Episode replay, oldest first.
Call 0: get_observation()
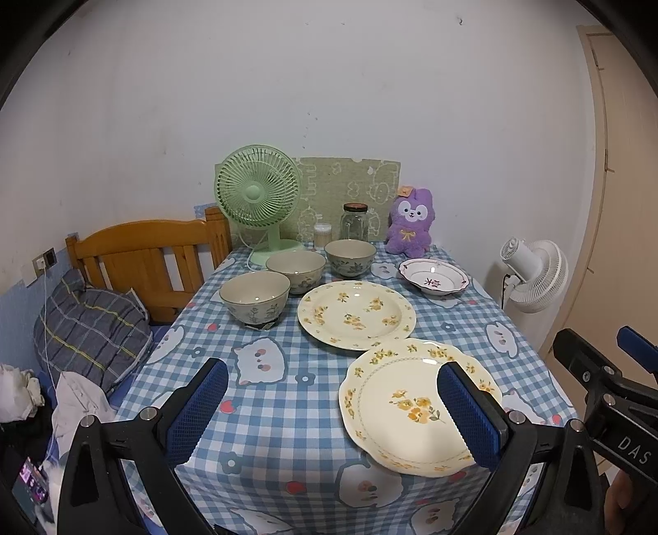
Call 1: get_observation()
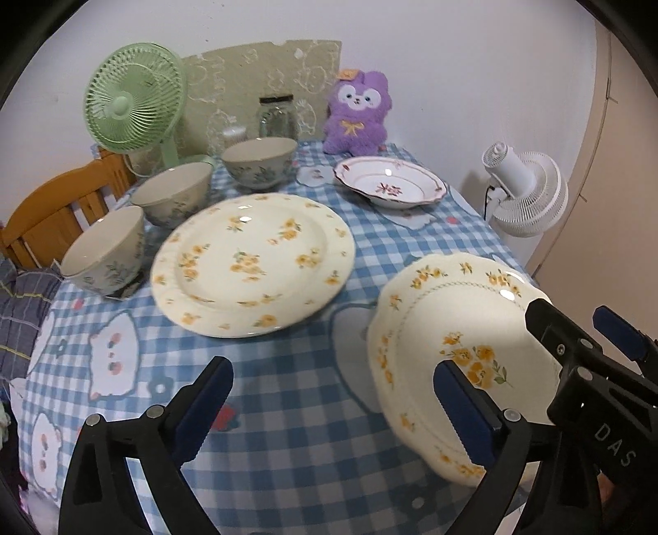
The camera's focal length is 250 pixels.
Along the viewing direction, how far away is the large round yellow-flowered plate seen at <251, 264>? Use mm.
approx. 254 millimetres
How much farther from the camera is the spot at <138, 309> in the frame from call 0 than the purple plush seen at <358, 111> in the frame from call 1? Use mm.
395 millimetres
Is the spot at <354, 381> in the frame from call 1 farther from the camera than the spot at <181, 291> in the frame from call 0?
no
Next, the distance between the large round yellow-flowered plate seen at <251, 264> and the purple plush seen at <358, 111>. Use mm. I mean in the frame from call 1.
approx. 399 millimetres
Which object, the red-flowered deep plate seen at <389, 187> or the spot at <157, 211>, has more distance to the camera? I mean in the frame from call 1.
the red-flowered deep plate seen at <389, 187>
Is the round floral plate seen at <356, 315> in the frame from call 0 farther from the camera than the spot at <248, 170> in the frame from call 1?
yes
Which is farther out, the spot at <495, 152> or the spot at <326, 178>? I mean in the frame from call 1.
the spot at <495, 152>
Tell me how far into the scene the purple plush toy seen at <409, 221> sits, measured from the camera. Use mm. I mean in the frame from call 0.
approx. 698 millimetres
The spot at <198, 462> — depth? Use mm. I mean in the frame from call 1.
approx. 129 millimetres
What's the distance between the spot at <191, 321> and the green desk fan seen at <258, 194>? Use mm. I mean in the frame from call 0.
approx. 313 millimetres
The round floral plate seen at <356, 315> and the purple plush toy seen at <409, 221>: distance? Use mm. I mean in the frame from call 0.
approx. 382 millimetres
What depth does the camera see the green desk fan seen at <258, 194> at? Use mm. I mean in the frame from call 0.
approx. 531 millimetres
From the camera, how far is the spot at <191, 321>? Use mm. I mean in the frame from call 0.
approx. 438 millimetres
